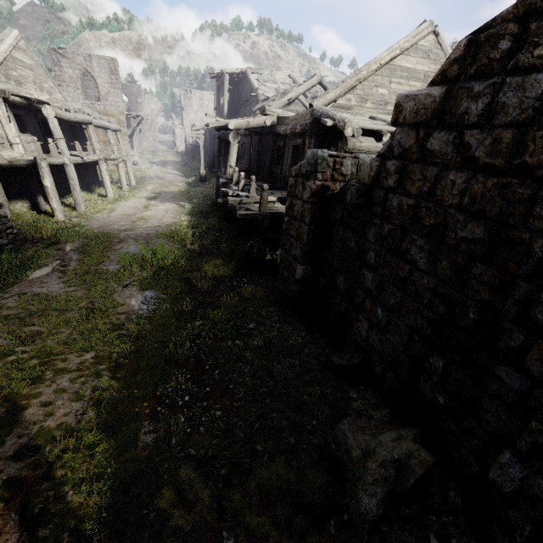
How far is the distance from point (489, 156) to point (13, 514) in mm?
5803

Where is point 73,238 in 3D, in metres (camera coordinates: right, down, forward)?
(-7.09, -1.17, 9.72)

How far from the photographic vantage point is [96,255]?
28.2 ft

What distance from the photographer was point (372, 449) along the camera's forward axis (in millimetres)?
3412

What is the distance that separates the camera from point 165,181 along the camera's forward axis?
28406mm

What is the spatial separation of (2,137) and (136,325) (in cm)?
1511

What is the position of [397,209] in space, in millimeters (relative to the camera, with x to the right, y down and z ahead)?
(1761, -872, 3795)

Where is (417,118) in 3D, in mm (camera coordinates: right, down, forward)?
(1808, -1903, 3373)

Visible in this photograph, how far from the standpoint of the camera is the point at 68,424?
348cm

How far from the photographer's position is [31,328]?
5.21m

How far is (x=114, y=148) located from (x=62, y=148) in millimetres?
8799

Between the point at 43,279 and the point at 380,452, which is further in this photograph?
the point at 43,279

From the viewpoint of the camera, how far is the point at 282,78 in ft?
90.0

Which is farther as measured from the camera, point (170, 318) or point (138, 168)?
point (138, 168)

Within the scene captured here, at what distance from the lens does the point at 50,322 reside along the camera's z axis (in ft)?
17.6

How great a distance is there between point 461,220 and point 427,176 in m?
0.72

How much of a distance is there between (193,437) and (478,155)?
4.70 meters

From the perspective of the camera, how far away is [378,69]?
9.88m

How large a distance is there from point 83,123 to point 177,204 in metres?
7.21

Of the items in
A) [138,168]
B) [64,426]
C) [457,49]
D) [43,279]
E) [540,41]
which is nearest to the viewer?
[540,41]

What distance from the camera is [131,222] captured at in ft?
41.5

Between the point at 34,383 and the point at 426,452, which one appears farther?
the point at 34,383

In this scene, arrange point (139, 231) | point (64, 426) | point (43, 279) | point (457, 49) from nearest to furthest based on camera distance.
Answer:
point (457, 49), point (64, 426), point (43, 279), point (139, 231)
